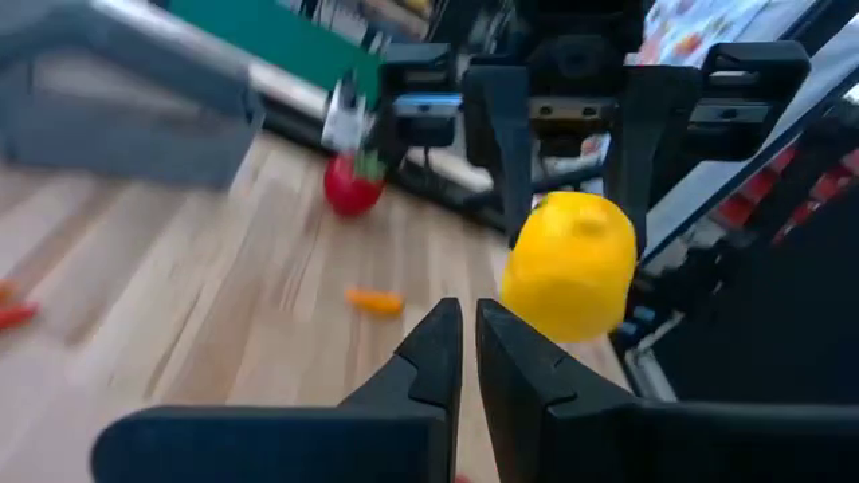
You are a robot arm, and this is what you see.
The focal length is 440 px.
Right now, the orange pepper @ (x=380, y=302) is 310 mm from the gripper tips.
The lemon @ (x=571, y=262) has a depth from the camera of 150 mm.
The red fruit @ (x=353, y=193) is located 377 mm from the end effector's fingertips.
The side offset from the fingertips to the lemon @ (x=571, y=262) works out to 38 mm right.
